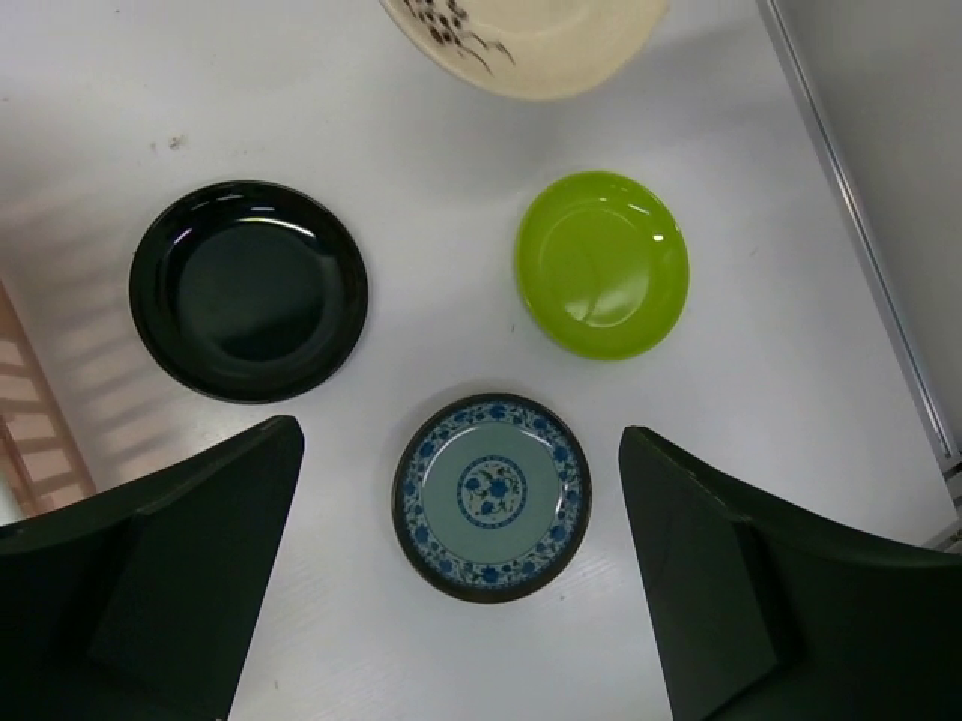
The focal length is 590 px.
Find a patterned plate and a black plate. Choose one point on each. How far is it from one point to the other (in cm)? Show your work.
Patterned plate: pixel (492, 484), depth ≈ 43.9 cm
Black plate: pixel (248, 278), depth ≈ 39.9 cm
Difference in the image plane ≈ 22.2 cm
Depth difference = 43.9 − 39.9 = 4.0 cm
Distance = √(difference in the image plane² + depth difference²) = √(22.2² + 4.0²) = 22.6 cm
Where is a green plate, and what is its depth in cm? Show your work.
Position in the image: (603, 256)
Edges: (559, 181), (644, 350)
Apparent size = √((644 − 559)² + (350 − 181)²) = 189 px
Real size ≈ 15.0 cm
Depth = focal length × real size / apparent size = 590 × 15.0 / 189 = 46.8 cm
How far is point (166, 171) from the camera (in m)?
0.40
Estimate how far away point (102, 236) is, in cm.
38.4
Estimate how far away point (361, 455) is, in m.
0.42
